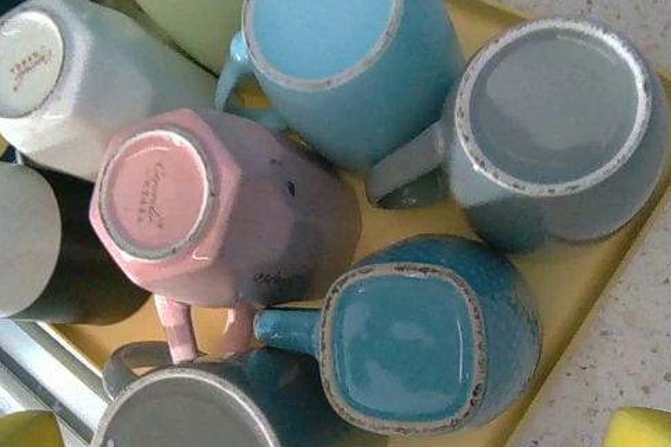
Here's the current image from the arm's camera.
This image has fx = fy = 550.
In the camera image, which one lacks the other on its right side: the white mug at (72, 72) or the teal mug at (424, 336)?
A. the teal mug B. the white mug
A.
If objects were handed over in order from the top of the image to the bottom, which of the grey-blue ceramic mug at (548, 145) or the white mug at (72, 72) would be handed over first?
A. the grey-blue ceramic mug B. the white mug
B.
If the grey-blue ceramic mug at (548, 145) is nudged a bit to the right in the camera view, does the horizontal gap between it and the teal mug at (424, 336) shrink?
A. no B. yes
A.
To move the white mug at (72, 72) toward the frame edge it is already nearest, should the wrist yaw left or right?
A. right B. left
A.
